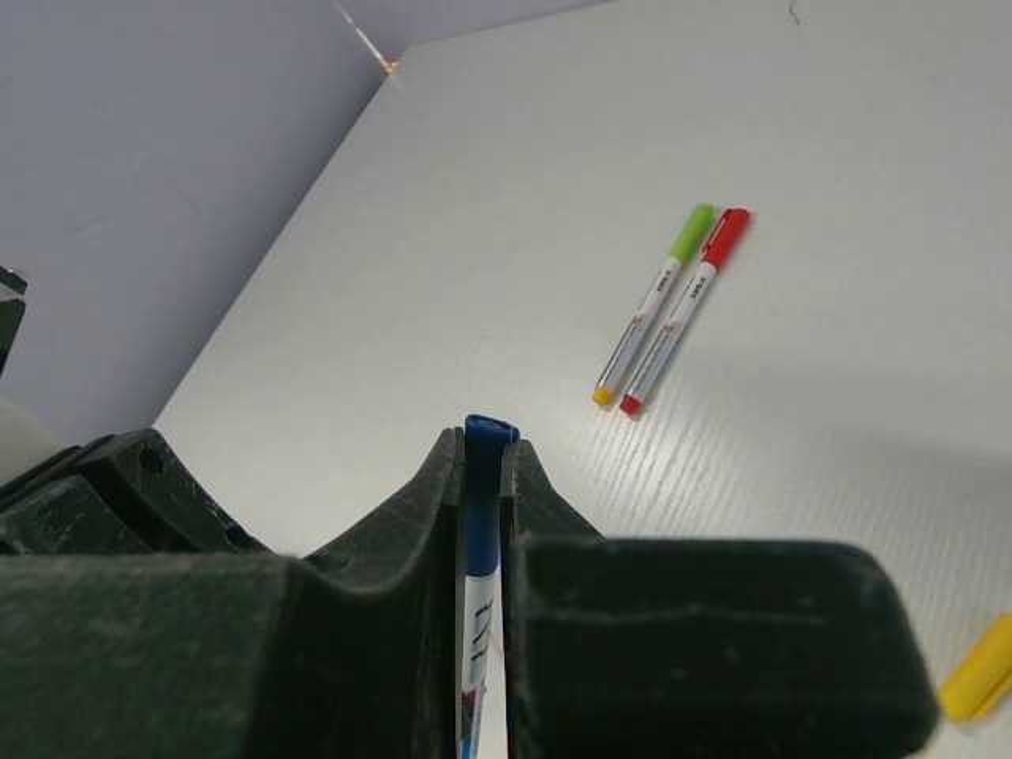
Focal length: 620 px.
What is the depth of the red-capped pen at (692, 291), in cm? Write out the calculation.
Actual size: about 13.8 cm
Endpoints: (624, 409), (740, 209)
Size in the image = sqrt((740 - 624)^2 + (409 - 209)^2) = 231 px
Distance = focal length * actual size / size in the image = 620 * 13.8 / 231 = 37.0 cm
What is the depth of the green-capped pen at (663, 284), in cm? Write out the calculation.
Actual size: about 14.3 cm
Endpoints: (596, 402), (709, 204)
Size in the image = sqrt((709 - 596)^2 + (402 - 204)^2) = 228 px
Distance = focal length * actual size / size in the image = 620 * 14.3 / 228 = 38.9 cm
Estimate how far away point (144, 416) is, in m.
0.66
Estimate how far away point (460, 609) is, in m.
0.12
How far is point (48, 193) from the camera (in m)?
0.56
